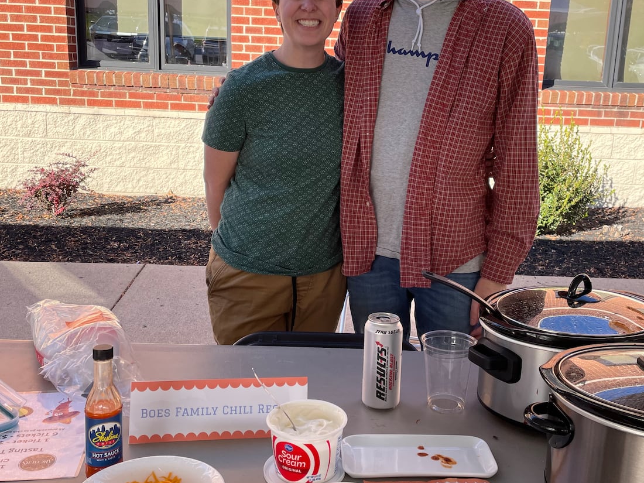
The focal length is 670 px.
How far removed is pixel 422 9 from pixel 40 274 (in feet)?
12.1

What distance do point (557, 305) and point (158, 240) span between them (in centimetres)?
462

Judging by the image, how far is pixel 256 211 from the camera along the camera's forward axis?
2.20 meters

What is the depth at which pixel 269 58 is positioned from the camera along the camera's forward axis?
2.22 meters

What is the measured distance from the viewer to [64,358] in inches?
67.8

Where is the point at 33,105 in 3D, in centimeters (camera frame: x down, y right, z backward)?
(-135, -285, -664)

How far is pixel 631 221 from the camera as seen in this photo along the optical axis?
6.50 m

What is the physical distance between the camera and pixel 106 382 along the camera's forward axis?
1.28 m

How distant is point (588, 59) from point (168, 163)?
4.55 m

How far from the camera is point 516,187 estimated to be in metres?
2.16

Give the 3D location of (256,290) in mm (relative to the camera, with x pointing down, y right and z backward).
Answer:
(163, -219, -2275)

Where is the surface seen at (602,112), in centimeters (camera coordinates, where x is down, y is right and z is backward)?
(-129, 282, -655)

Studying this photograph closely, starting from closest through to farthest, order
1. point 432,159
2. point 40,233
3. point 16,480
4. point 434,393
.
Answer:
point 16,480 < point 434,393 < point 432,159 < point 40,233

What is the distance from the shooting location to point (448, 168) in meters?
2.13

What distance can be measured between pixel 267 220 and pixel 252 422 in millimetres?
815

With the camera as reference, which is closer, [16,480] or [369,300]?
[16,480]

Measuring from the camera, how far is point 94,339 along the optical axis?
5.74 ft

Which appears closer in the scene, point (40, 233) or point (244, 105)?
point (244, 105)

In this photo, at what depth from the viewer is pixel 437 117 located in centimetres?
212

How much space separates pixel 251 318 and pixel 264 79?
80cm

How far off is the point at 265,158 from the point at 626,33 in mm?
6138

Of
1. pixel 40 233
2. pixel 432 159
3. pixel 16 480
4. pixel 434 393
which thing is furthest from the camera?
pixel 40 233

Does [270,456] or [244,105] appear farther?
[244,105]
